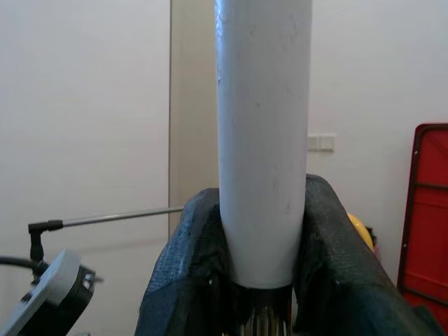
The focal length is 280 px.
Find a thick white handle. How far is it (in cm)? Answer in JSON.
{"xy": [262, 141], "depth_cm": 6.2}
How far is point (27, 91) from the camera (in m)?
0.800
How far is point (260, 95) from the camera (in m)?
0.061
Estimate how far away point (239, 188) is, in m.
0.066
